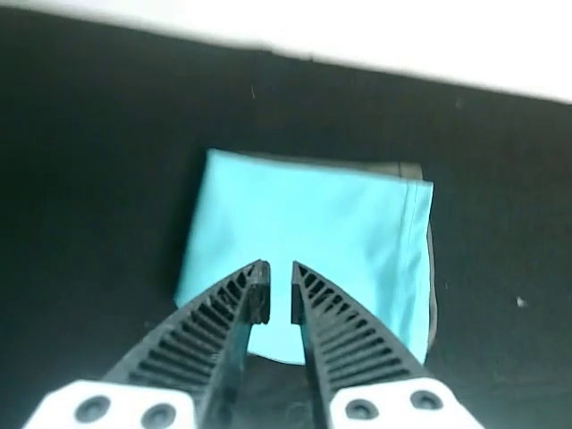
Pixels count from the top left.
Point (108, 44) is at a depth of 0.345 m.
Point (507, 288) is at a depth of 0.365 m.
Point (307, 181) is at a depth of 0.331 m.
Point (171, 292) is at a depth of 0.296 m.
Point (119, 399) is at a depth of 0.073 m.
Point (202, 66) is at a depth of 0.361 m.
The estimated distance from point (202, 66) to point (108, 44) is 0.079 m.
